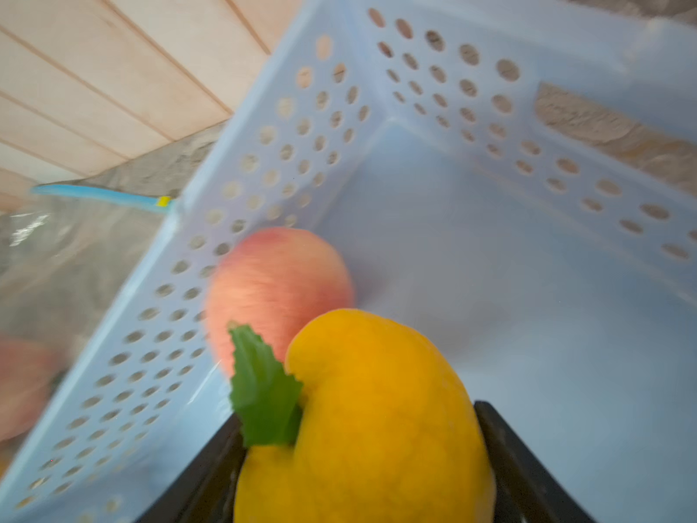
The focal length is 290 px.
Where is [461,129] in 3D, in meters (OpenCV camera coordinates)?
(0.053, -0.057, 0.133)

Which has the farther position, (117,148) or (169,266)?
(117,148)

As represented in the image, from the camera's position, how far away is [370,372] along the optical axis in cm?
7.4

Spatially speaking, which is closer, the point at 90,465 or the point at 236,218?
the point at 236,218

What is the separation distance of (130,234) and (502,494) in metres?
0.342

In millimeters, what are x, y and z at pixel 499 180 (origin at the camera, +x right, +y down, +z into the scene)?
(77, -38, 146)

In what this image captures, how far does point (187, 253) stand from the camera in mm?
138

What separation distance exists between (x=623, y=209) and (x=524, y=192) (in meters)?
0.041

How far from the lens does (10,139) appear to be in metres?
0.273

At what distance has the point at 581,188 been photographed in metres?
0.110

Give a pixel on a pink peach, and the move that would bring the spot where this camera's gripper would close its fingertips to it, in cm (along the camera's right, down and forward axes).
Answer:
(276,285), offset (-3.2, -4.0, 2.3)

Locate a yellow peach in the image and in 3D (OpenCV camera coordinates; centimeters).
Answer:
(373, 416), at (0.6, 3.3, 6.8)

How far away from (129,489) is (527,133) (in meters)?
0.316

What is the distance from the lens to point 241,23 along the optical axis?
182 mm

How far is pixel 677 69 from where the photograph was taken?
64 millimetres

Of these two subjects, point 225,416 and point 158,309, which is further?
point 225,416

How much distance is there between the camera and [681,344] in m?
0.112

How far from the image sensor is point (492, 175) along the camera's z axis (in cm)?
14.7
